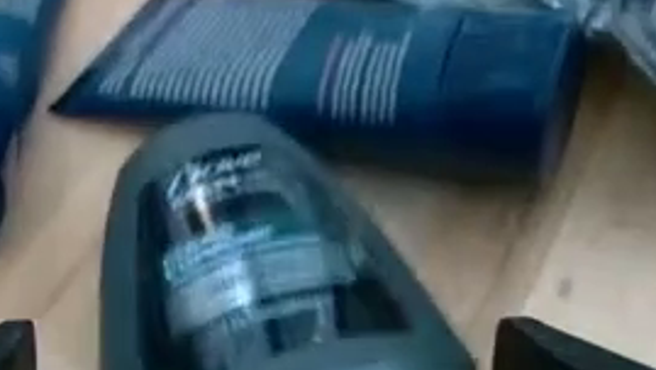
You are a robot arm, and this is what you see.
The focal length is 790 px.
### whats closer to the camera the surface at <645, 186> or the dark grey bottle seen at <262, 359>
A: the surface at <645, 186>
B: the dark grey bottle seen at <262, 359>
B

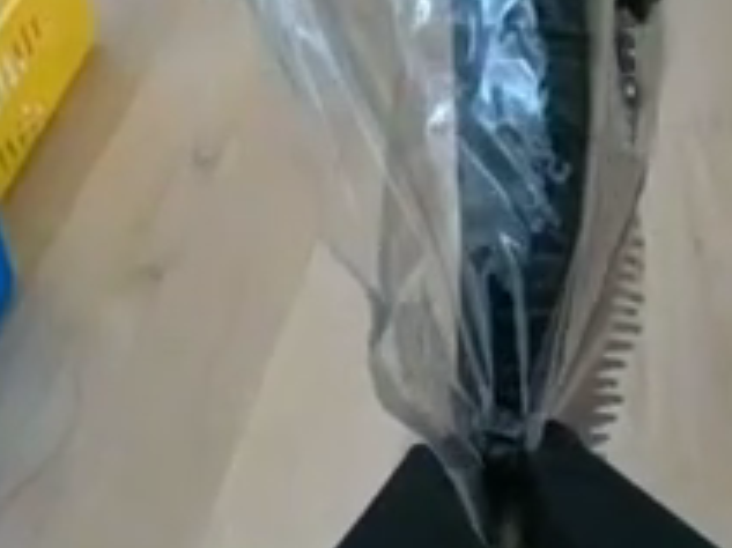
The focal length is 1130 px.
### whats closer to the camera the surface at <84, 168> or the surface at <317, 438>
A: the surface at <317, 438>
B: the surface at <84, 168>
A

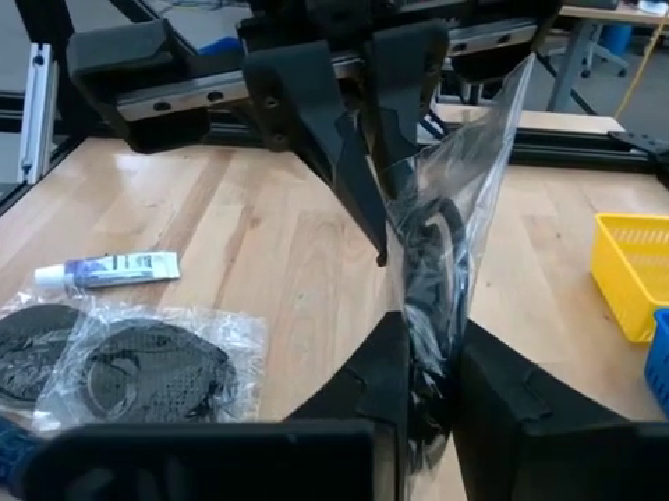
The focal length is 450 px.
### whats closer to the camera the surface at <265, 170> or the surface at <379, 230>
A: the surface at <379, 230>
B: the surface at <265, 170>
A

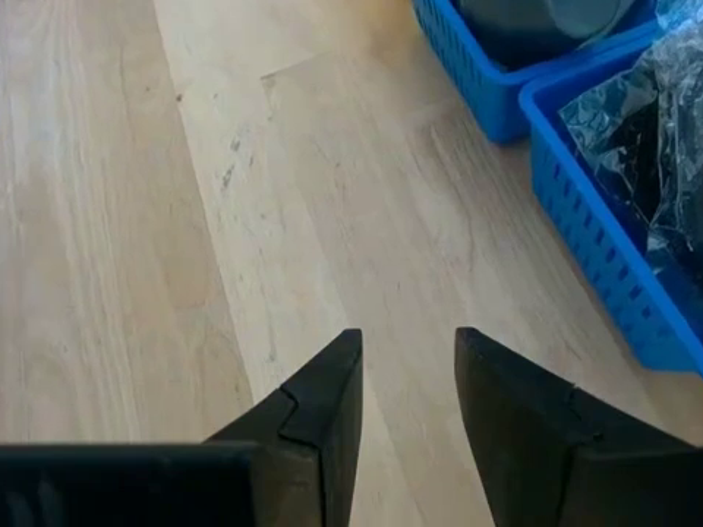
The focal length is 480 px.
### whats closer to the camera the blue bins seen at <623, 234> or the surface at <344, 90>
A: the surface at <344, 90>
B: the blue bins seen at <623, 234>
B

